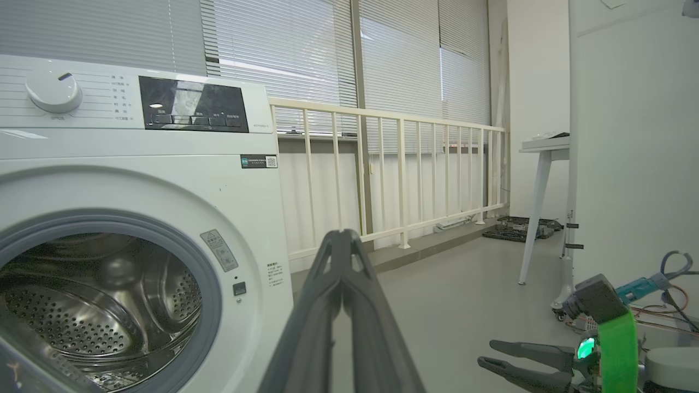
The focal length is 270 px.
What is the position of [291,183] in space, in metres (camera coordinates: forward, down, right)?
(1.423, -0.041, -0.296)

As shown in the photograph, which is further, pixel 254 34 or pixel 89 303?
pixel 254 34

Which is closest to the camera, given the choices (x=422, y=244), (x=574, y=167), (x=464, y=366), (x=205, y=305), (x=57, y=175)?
(x=57, y=175)

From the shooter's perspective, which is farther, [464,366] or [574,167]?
[574,167]

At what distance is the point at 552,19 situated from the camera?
2.139 meters

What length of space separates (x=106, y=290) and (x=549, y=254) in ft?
6.881

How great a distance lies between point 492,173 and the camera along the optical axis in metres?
2.243

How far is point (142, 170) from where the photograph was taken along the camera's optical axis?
366mm

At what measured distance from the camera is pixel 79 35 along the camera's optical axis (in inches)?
38.30

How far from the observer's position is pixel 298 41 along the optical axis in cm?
146.5

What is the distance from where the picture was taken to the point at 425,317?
3.646 feet

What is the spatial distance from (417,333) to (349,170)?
0.913 metres

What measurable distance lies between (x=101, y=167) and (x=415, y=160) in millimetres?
1598

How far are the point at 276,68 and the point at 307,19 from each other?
0.358m

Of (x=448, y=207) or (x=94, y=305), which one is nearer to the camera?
(x=94, y=305)

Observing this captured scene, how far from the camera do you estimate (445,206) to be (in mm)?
1933

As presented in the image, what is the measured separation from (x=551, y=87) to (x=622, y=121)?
1667mm

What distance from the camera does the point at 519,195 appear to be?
7.280ft

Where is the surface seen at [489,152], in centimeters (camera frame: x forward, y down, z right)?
(216.1, -32.2, 115.0)

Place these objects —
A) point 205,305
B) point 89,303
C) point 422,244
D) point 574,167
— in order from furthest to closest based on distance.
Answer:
point 422,244 > point 574,167 > point 89,303 > point 205,305

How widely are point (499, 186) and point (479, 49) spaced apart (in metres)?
1.266

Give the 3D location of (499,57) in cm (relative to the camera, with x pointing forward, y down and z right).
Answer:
(245.6, -126.2, 142.5)

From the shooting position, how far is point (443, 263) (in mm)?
1659
